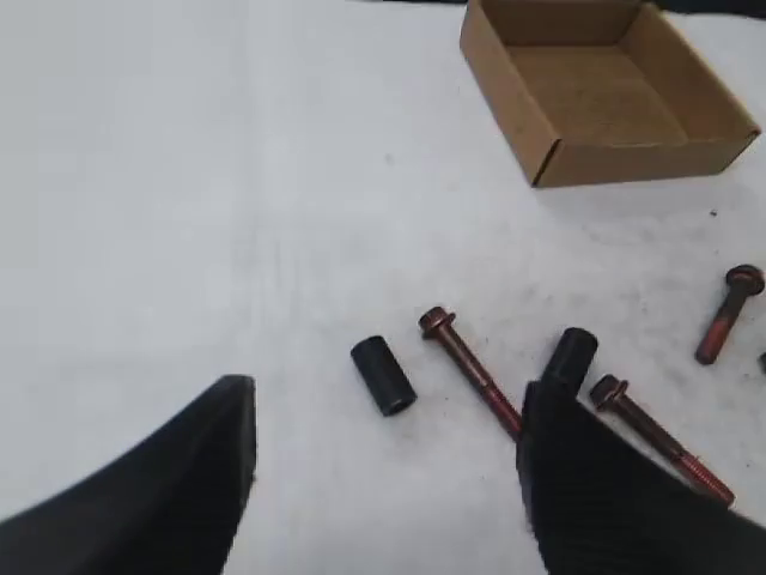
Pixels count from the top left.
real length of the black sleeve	0.037 m
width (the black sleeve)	0.018 m
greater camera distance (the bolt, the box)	the box
